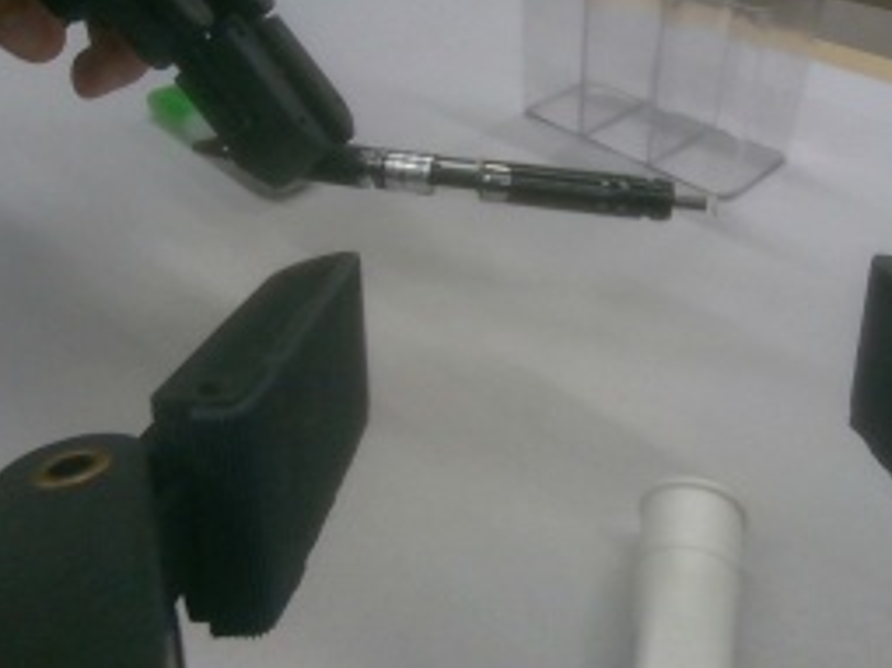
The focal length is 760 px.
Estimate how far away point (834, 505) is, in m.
0.21
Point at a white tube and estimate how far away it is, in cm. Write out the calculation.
Pixel: (694, 519)
Edges: (638, 573), (739, 573)
Apparent size = 739 - 638 = 101 px
Actual size: about 2.2 cm
Distance = focal length * actual size / apparent size = 760 * 2.2 / 101 = 16.6 cm
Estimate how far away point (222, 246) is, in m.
0.30
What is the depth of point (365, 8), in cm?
53.0
